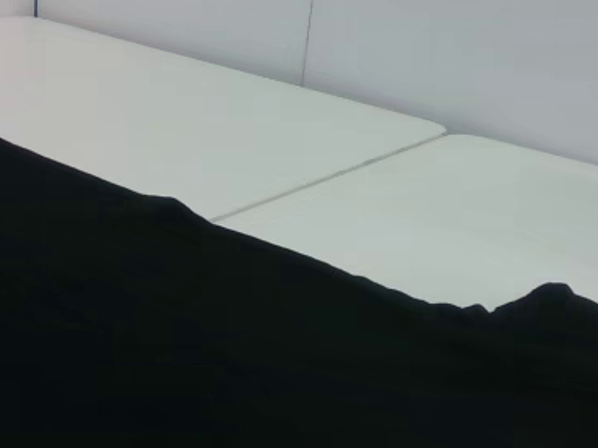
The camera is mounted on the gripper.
depth of pixel (x=316, y=289)
Use cm. -> about 56.0 centimeters
Let me know whether pixel (x=493, y=228) is farther from the camera than 200 centimeters. Answer yes or no. -> no
What distance is pixel (x=249, y=78) from the camera at? Use cm. -> about 105.7 centimeters
Please report the distance between the lens and pixel (x=239, y=257). Use cm. -> about 59.0 centimeters
Guess how far pixel (x=90, y=236) is from the lens. Use cm. -> about 59.2 centimeters
Find the depth of pixel (x=311, y=314). Use cm. -> about 52.9 centimeters
